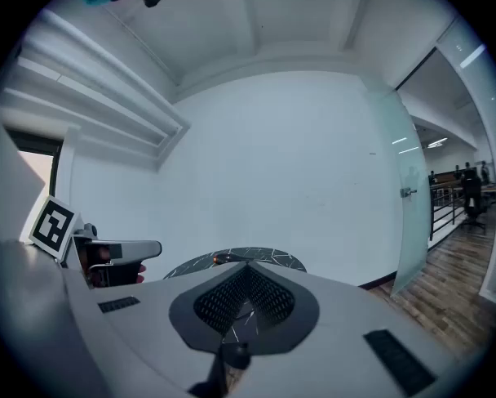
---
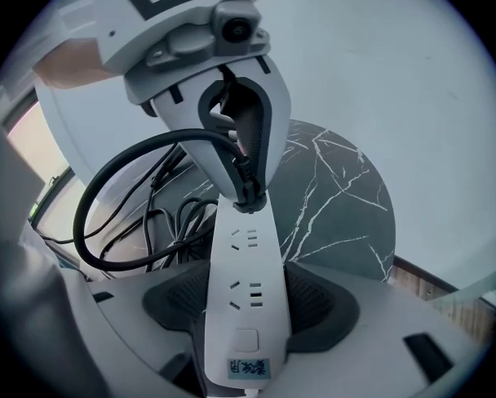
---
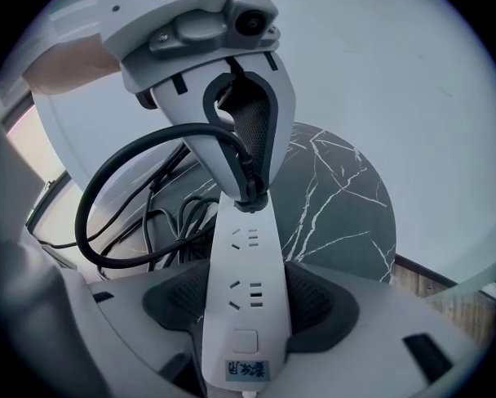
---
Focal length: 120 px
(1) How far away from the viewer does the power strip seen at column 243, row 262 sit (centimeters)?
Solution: 9
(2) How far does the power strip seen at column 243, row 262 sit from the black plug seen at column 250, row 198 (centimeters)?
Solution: 5
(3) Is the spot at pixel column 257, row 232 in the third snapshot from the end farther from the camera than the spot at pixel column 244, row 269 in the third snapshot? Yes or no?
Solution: Yes.
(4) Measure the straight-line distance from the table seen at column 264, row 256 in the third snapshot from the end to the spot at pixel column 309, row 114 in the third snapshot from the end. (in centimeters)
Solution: 122
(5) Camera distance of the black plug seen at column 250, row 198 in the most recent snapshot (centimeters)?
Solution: 10
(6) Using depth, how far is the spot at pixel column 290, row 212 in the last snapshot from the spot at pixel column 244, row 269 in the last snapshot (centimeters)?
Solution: 8
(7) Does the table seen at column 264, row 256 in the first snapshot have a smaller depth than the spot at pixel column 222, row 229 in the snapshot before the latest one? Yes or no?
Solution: No.
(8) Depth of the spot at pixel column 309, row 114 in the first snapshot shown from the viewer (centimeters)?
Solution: 90
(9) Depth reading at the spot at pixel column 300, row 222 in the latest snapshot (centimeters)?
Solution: 13
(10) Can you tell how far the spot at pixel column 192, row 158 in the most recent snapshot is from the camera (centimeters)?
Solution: 28
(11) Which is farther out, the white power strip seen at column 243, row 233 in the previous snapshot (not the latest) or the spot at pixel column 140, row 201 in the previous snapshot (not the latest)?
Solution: spot at pixel column 140, row 201 in the previous snapshot (not the latest)
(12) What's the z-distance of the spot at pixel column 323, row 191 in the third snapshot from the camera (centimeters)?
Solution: 15
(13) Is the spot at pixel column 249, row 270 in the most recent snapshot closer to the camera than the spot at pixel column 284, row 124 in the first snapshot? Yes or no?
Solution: Yes.
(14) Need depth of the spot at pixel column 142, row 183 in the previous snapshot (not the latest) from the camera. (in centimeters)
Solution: 24
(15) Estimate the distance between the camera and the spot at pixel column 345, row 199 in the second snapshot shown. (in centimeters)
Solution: 14
